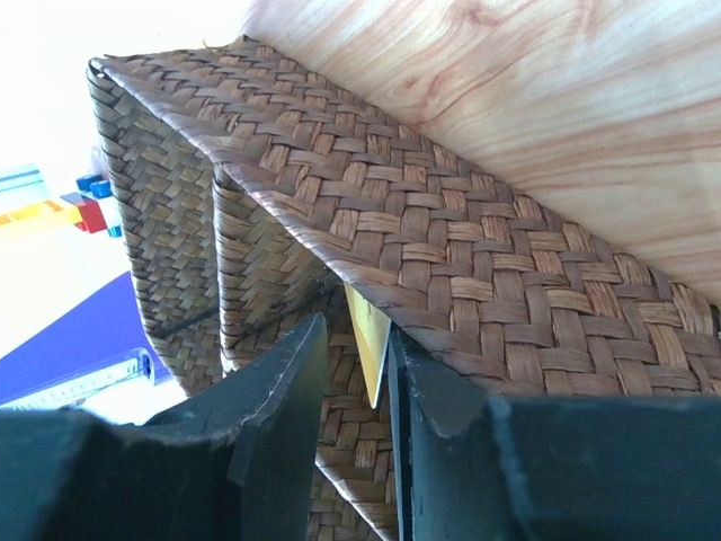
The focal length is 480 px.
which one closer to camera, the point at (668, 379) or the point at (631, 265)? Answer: the point at (668, 379)
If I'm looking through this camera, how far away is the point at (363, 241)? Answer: 13.3 centimeters
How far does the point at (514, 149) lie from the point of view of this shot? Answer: 15.9 centimeters
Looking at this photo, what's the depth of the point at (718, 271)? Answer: 12.7 centimeters
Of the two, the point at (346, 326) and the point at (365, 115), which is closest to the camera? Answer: the point at (365, 115)
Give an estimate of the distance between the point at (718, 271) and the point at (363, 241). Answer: 9.7 centimeters
